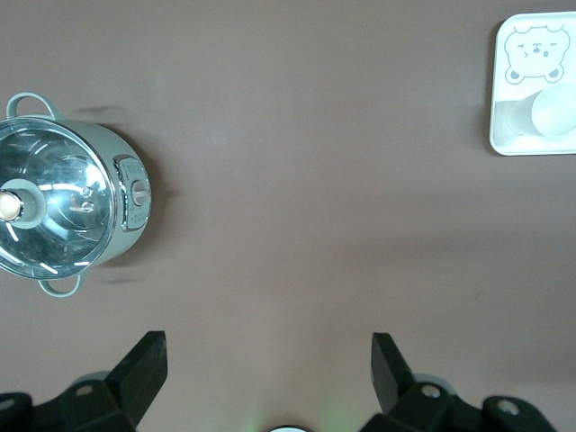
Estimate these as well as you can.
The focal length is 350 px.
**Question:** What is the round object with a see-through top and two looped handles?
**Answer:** An electric cooking pot

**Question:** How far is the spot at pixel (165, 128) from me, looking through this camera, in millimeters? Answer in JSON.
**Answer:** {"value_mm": 614}

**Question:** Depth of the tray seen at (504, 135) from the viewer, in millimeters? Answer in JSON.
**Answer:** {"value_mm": 586}

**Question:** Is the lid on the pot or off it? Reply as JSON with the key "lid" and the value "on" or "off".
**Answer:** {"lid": "on"}

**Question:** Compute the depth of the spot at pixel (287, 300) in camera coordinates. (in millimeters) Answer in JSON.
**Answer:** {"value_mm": 661}

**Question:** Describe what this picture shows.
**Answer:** Looking down at a plain, light surface, you can see a pale electric pot with a glass lid on the left, a white tray with a bear drawing and a cup on it at the top right, and two black gripper fingers at the bottom.

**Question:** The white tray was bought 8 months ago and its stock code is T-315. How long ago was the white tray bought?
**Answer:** 8 months ago

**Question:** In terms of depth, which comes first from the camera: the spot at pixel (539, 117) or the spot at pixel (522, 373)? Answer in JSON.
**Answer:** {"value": "spot at pixel (539, 117)"}

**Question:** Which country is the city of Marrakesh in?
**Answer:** Morocco

